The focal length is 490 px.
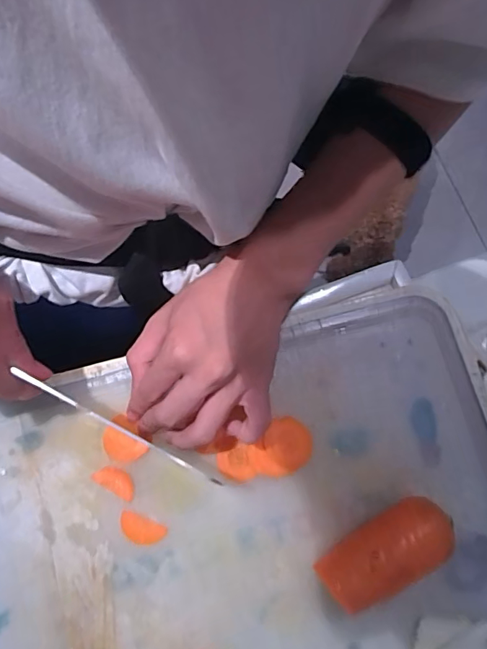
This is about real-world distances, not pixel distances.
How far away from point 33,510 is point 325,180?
295 mm

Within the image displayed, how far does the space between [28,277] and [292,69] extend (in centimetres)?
21.5

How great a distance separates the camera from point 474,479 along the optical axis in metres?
0.350

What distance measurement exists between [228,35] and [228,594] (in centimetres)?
32.4

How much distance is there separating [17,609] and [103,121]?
1.002 ft

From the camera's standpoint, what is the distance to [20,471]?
0.337m

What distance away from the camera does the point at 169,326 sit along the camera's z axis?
0.319 m

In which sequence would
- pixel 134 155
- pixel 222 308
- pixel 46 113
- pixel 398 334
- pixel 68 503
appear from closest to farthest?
pixel 46 113
pixel 134 155
pixel 222 308
pixel 68 503
pixel 398 334

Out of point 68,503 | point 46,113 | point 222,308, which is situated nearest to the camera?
point 46,113

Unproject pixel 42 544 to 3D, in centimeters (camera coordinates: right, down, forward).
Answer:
(-13.5, 14.8, 32.7)

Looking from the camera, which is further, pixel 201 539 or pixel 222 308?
pixel 201 539

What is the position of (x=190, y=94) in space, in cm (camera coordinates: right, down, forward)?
(-2.2, -9.7, 20.5)

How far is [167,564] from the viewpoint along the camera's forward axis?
1.074 ft

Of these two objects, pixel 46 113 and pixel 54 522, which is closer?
pixel 46 113

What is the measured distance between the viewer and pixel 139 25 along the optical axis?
0.590 ft

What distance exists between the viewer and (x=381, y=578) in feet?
0.962

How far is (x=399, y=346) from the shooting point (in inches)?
14.62

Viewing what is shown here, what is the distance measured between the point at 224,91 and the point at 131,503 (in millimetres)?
264

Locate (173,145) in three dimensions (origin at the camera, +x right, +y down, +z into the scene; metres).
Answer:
(-0.032, -0.083, 0.224)

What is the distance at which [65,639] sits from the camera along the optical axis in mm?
315

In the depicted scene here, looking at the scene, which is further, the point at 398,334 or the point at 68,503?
the point at 398,334

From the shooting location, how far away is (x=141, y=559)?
327mm

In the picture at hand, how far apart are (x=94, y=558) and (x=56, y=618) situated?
0.042 metres
